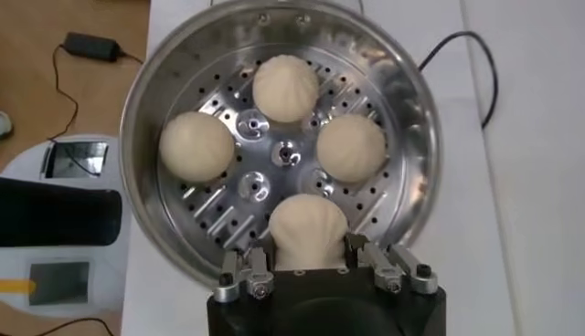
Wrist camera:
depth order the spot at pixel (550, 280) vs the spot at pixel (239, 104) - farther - the spot at pixel (550, 280)
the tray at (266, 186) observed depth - 337 millimeters
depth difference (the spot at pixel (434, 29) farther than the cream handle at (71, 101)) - cream handle not found
